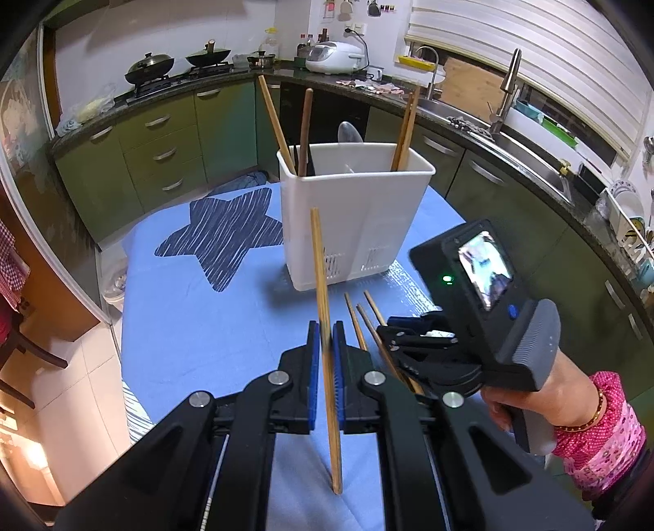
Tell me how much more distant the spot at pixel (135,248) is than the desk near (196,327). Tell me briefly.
About 65 mm.
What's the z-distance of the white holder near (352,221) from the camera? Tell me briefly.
Looks like 230 mm.
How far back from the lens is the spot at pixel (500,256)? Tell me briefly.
152 mm.
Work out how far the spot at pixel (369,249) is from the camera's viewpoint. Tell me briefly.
It's 277 mm away.
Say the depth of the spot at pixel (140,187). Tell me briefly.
Roughly 1146 mm.
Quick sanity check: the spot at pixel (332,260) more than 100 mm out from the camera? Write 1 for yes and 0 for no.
1
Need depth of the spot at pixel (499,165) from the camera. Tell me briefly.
The depth is 571 mm.
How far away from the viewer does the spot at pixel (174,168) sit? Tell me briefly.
About 1251 mm.
